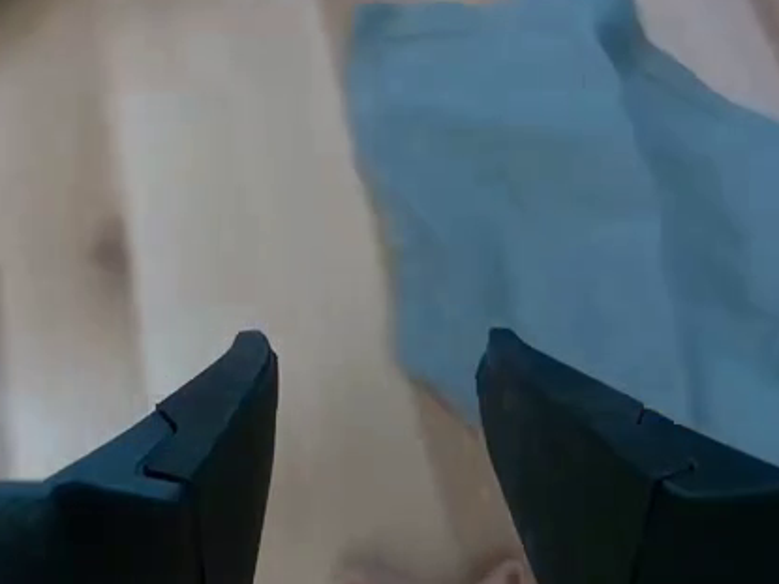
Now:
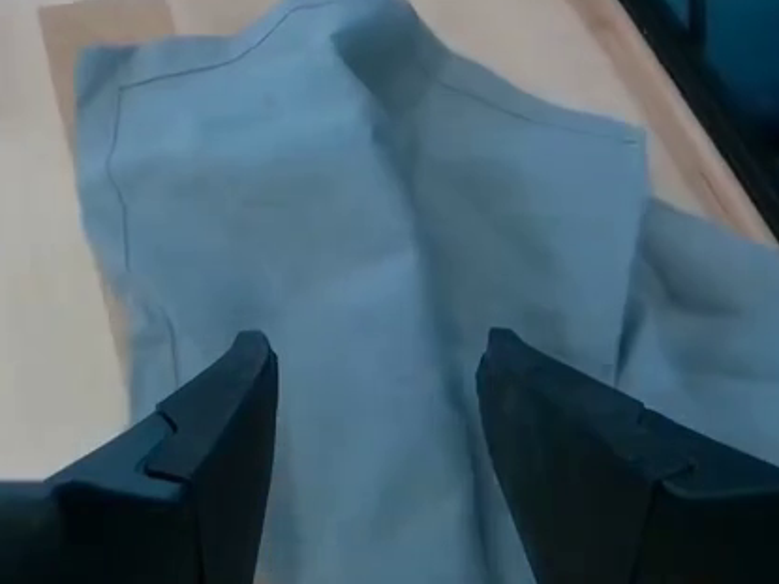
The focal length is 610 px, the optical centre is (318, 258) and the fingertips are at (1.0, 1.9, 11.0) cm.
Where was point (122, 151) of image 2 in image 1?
[385, 93]
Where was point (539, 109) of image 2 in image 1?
[724, 106]
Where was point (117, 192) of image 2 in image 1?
[379, 128]
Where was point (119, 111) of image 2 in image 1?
[383, 58]
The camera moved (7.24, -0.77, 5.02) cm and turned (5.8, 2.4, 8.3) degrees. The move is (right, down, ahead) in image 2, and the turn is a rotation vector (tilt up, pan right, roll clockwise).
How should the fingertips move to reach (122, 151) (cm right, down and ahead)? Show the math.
Same point in image 1: (385, 93)
Lens distortion: small
Corrected for the turn = (385, 93) rotated by (-5.8, -2.4, -8.3) degrees = (339, 152)
Disparity in x = 339 − 122 = 217 px
Pixels from centre = 339 − 318 = 21 px
Depth = (focal length × move right − pixels from centre × move ahead) ÷ disparity = (610 × 7.24 − 21 × 5.02) ÷ 217 = (4416.4 − 105.42) ÷ 217 = 4310.98 ÷ 217 = 19.9 cm
Right of the camera = (x − centre x) × depth ÷ focal length = (122 − 318) × 19.9 ÷ 610 = -6.4 cm
Down from the camera = (y − centre y) × depth ÷ focal length = (151 − 258) × 19.9 ÷ 610 = -3.5 cm
From the fingertips = (right, down, depth) − fingertips = (-6.4, -3.5, 19.9) − (1.0, 1.9, 11.0) = (-7.4, -5.4, 8.9) cm
Would closing now pinch that exact spot? no
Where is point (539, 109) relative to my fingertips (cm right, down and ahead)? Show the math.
Same point in image 1: (724, 106)
Lens distortion: small
Corrected for the turn = (724, 106) rotated by (-5.8, -2.4, -8.3) degrees = (659, 121)
Disparity in x = 659 − 539 = 120 px
Pixels from centre = 659 − 318 = 341 px
Depth = (focal length × move right − pixels from centre × move ahead) ÷ disparity = (610 × 7.24 − 341 × 5.02) ÷ 120 = (4416.4 − 1711.82) ÷ 120 = 2704.58 ÷ 120 = 22.5 cm
Right of the camera = (x − centre x) × depth ÷ focal length = (539 − 318) × 22.5 ÷ 610 = 8.2 cm
Down from the camera = (y − centre y) × depth ÷ focal length = (109 − 258) × 22.5 ÷ 610 = -5.5 cm
From the fingertips = (right, down, depth) − fingertips = (8.2, -5.5, 22.5) − (1.0, 1.9, 11.0) = (7.2, -7.4, 11.5) cm
Would closing now pinch that exact spot? no
